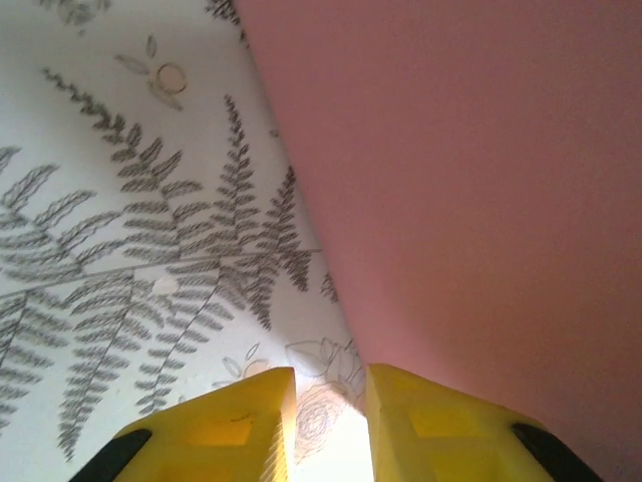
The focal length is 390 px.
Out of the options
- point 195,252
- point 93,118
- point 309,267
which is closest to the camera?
point 93,118

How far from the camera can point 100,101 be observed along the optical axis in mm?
96

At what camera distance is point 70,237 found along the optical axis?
0.322 ft

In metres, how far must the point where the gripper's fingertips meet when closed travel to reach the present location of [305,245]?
0.059

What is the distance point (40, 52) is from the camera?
0.087 meters

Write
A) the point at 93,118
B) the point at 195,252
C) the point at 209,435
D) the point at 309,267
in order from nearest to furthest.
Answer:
the point at 209,435
the point at 93,118
the point at 195,252
the point at 309,267

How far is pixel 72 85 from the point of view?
0.301ft

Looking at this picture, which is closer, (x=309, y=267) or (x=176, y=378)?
(x=176, y=378)

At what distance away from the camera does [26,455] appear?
0.339 feet

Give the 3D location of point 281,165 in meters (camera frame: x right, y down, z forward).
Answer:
(-0.014, -0.025, 0.129)

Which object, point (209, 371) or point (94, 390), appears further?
point (209, 371)

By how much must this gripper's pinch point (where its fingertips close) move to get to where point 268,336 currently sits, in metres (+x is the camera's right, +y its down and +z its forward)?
(-0.022, 0.000, 0.048)

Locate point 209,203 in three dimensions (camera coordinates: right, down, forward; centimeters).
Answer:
(-3.5, -1.2, 11.8)

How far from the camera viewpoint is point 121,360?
4.43 inches

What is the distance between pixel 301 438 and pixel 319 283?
2.69 inches

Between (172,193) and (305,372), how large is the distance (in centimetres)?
8.7

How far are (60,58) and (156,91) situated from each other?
0.021 m

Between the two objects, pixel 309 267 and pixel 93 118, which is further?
pixel 309 267

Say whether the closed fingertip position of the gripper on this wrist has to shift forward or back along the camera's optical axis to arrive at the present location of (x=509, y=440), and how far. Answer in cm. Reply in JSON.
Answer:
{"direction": "back", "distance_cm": 3.5}

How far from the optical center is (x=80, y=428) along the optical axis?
0.360ft

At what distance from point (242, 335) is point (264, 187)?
0.169 ft

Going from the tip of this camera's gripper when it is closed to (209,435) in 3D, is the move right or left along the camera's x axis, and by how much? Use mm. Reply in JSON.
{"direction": "left", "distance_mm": 23}

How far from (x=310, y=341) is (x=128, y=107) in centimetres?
10.2

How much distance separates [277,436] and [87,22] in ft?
0.330

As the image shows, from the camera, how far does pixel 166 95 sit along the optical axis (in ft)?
0.341

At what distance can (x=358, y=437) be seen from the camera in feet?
0.608

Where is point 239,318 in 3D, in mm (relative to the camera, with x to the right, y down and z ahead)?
(-29, 26, 132)
